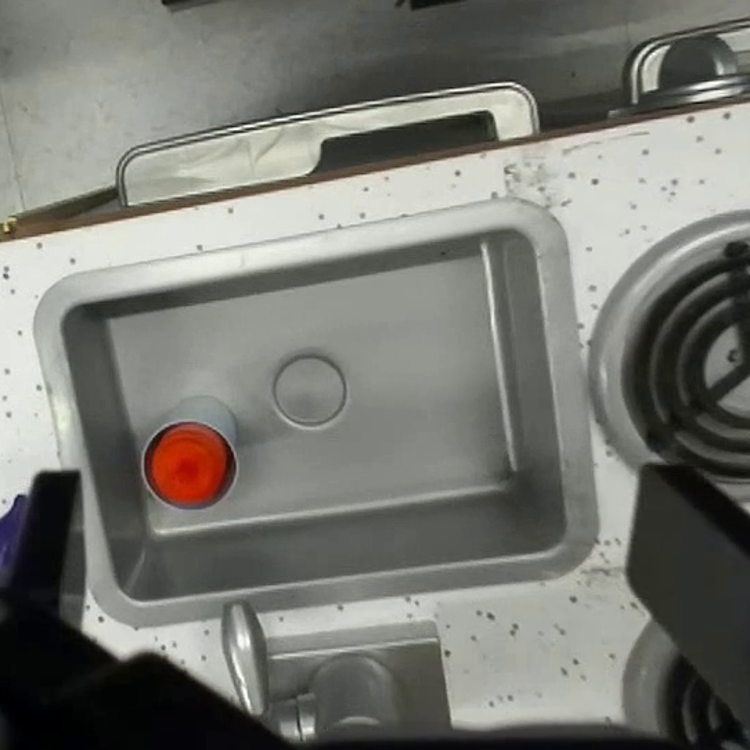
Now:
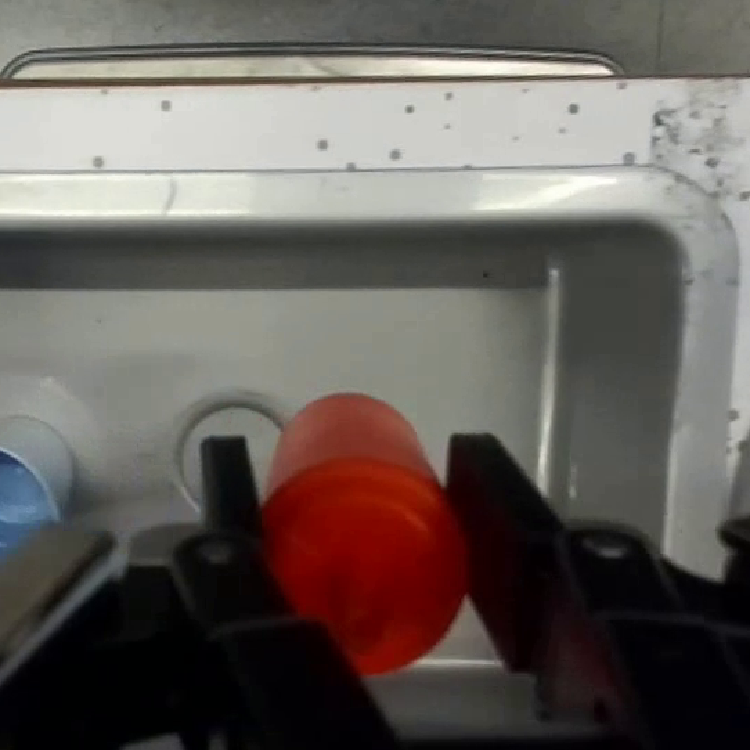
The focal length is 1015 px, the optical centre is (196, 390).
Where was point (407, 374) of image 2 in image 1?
[406, 321]
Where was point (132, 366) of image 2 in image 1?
[237, 344]
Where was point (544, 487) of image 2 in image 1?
[500, 367]
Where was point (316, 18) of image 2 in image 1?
[332, 6]
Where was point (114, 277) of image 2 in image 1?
[217, 293]
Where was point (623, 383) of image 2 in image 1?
[520, 315]
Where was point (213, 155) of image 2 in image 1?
[264, 231]
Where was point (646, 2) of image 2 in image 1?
out of view
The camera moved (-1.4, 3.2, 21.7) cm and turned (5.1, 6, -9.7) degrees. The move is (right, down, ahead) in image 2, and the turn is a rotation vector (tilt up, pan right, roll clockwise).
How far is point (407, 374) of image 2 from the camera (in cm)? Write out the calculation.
Match in image 1: (406, 321)
Lens distortion: small
Without the rotation = (406, 321) rotated by (-5.1, -6, 9.7) degrees = (298, 438)
Parallax in x = 298 − 407 = -109 px
Pixels from centre = 298 − 196 = 102 px
Depth = (focal length × move right − pixels from centre × move ahead) ÷ parallax = (1015 × (-1.4) − 102 × 21.7) ÷ (-109) = (-1421 − 2213.4) ÷ (-109) = -3634.4 ÷ (-109) = 33.3 cm
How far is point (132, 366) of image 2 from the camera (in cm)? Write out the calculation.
Match in image 1: (237, 344)
Lens distortion: small
Without the rotation = (237, 344) rotated by (-5.1, -6, 9.7) degrees = (131, 433)
Parallax in y = 433 − 366 = 67 px
Pixels from centre = 433 − 390 = 43 px
Depth = (focal length × move down − pixels from centre × move ahead) ÷ parallax = (1015 × 3.2 − 43 × 21.7) ÷ 67 = (3248 − 933.1) ÷ 67 = 2314.9 ÷ 67 = 34.6 cm
